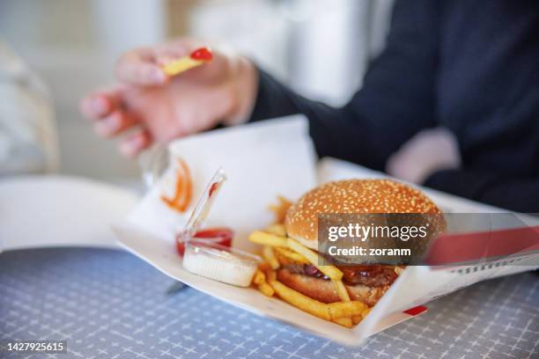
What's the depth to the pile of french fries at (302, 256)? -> ~54.0 centimeters
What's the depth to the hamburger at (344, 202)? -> ~54.6 centimeters
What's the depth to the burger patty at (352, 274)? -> ~52.3 centimeters
